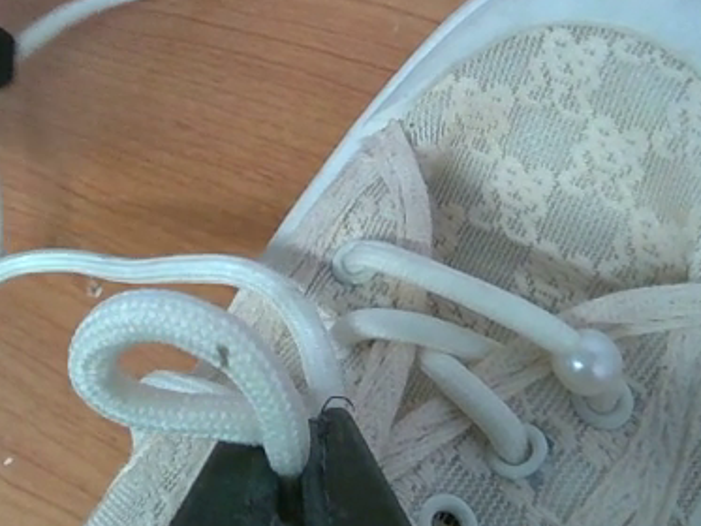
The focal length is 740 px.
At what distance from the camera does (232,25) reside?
0.223 meters

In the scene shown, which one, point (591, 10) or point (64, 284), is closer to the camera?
point (591, 10)

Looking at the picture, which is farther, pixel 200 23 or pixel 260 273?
pixel 200 23

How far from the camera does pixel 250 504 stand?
7.0 cm

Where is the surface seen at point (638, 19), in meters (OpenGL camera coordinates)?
(0.051, 0.043, -0.131)

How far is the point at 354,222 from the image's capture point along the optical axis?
0.451 ft

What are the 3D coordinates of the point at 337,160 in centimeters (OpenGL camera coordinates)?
(-0.3, 2.1, -14.6)

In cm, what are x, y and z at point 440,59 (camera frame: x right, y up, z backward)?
(1.8, 4.0, -14.4)

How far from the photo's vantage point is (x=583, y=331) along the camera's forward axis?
11.9 centimetres

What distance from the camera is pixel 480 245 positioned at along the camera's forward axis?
0.141 meters

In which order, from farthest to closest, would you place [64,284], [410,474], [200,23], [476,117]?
[200,23] → [64,284] → [476,117] → [410,474]

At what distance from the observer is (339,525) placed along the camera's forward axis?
0.217ft

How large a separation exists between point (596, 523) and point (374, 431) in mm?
34

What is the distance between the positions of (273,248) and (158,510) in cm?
5.2

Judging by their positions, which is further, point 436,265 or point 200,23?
point 200,23

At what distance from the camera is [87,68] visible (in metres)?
0.232

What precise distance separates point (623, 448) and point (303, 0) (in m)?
0.159

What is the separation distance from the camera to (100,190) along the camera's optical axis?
8.40 inches

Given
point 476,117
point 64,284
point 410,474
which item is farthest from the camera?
point 64,284

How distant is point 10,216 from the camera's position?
0.218m

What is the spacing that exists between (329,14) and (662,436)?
0.150 meters

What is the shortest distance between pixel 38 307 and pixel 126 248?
31 mm

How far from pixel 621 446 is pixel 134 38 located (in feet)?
0.620
